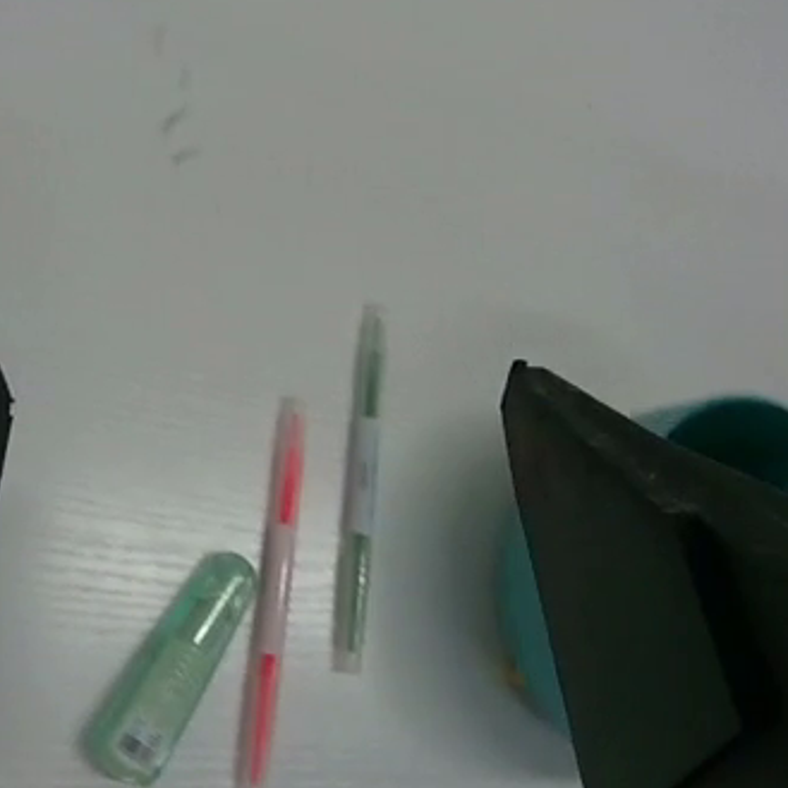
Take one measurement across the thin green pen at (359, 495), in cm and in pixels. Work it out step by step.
Actual size ≈ 15.2 cm
Edges: (346, 672), (373, 306)
Size in pixels = √((373 - 346)² + (672 - 306)²) = 367 px
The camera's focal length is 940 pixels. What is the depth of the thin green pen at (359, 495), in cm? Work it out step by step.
Depth = focal length · actual size / size in pixels = 940 · 15.2 / 367 = 38.9 cm
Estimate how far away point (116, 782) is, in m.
0.324
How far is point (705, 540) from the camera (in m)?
0.080
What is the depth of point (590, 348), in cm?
46.3
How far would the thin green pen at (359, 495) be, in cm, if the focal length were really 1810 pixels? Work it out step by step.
Depth = focal length · actual size / size in pixels = 1810 · 15.2 / 367 = 75.0 cm
